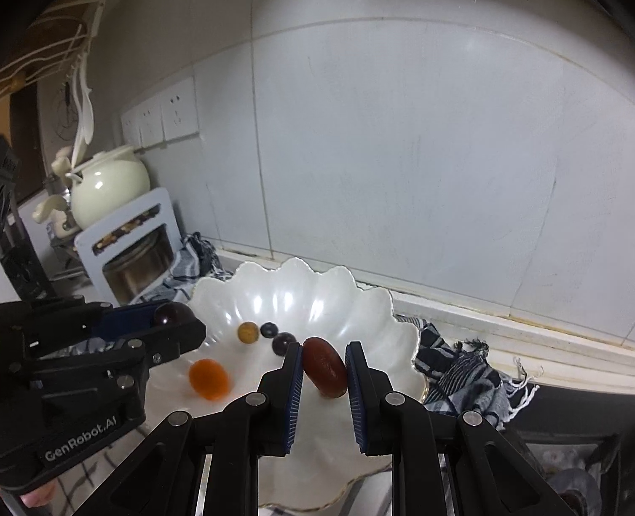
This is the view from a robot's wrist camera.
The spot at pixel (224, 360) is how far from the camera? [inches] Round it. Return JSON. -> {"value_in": 11}
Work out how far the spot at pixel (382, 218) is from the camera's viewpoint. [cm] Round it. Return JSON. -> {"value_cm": 28}
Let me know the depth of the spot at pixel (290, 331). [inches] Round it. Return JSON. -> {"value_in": 12}
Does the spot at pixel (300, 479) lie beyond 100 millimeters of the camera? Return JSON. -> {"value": true}
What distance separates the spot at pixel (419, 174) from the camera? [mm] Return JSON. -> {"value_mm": 237}
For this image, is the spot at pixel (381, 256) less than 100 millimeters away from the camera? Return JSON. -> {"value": false}
